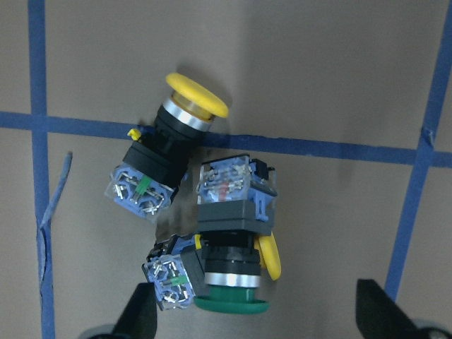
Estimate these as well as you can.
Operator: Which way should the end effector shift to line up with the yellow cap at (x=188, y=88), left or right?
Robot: Left
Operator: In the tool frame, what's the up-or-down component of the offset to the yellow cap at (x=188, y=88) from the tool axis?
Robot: 9.8 centimeters up
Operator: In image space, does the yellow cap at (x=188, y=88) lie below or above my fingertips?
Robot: Above
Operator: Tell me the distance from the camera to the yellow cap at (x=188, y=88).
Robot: Roughly 16.7 centimeters
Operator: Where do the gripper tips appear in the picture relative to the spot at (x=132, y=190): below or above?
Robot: Below
